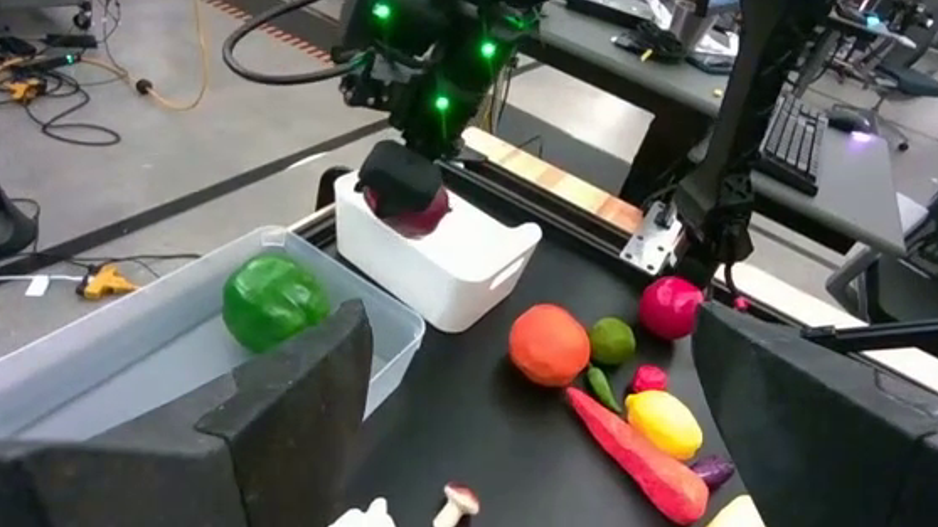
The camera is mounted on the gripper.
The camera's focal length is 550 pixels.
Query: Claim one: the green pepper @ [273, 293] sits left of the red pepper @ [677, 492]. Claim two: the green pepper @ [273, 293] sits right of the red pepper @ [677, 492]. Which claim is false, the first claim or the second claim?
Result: the second claim
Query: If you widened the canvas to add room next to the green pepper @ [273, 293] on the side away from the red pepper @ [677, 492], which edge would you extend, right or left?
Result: left
